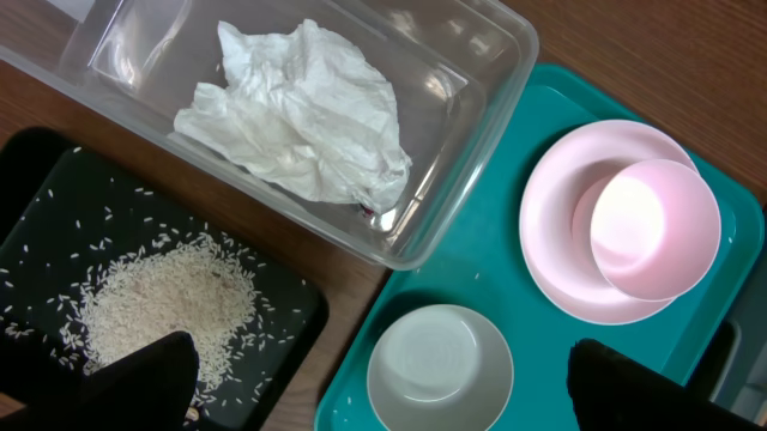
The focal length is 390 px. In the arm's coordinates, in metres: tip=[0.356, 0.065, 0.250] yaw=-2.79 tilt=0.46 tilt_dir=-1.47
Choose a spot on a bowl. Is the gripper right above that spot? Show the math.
Bowl: at (440, 369)
Spot straight below the gripper: (348, 249)
Error right in the image ≈ 0.084 m
Error up in the image ≈ -0.110 m
Image right, in the arm's axes = (cos(yaw), sin(yaw)) = (cos(-2.79), sin(-2.79)) = (-0.939, -0.344)
Image up, in the arm's axes = (-sin(yaw), cos(yaw)) = (0.344, -0.939)
Move = error right × image right + error up × image up = 0.084 × (-0.939, -0.344) + (-0.110) × (0.344, -0.939) = (-0.117, 0.074) m
Goal = tip + move = (0.356, 0.065) + (-0.117, 0.074) = (0.239, 0.139) m
Length of the move = √((-0.117)² + 0.074²) = 0.138 m
Lined up (within 0.02 m)? 0.138 ≥ 0.02, so no
